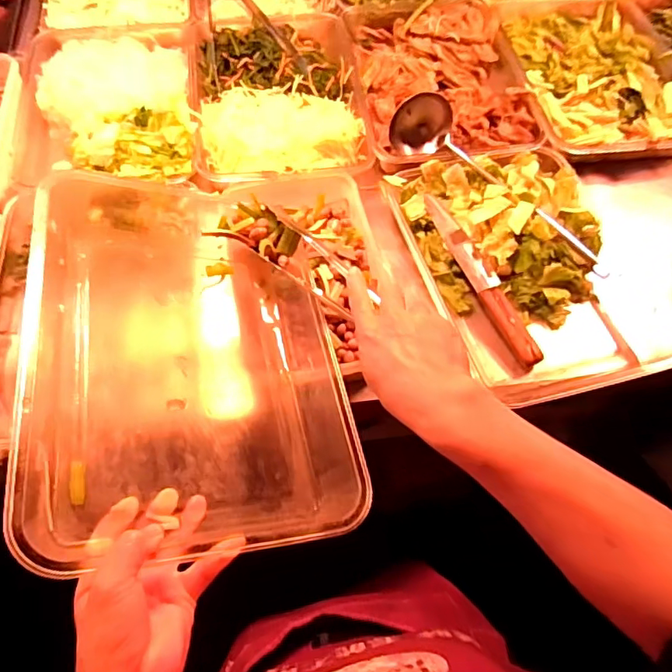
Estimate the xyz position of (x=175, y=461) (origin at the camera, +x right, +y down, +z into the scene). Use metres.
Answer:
(-0.134, 0.104, 0.419)

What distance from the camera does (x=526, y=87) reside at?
0.779 meters

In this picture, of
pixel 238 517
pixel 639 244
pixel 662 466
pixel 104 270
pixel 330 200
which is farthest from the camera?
pixel 662 466

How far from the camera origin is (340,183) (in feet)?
2.231

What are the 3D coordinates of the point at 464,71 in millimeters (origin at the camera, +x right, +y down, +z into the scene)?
(201, -420, 827)

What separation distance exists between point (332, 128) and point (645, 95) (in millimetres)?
440

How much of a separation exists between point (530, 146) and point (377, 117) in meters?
0.217

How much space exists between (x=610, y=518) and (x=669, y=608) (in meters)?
0.051

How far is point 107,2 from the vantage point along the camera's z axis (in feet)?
2.741

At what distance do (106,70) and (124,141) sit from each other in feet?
0.543

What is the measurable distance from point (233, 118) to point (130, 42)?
0.259m

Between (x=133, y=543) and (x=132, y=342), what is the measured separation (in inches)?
15.26

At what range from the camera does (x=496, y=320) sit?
655 millimetres

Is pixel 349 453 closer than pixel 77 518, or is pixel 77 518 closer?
pixel 77 518

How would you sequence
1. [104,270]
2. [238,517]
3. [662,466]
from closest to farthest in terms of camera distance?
[238,517] → [104,270] → [662,466]

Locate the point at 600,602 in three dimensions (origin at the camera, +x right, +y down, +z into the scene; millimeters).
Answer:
(162, 164, 337)

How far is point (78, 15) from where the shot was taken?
816mm

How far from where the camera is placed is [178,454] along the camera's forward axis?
419 millimetres

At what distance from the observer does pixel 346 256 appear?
61.8 centimetres

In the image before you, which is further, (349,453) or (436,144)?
(436,144)

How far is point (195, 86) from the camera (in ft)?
2.465

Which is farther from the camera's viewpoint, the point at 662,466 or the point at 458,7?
the point at 662,466

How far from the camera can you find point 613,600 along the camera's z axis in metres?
0.329
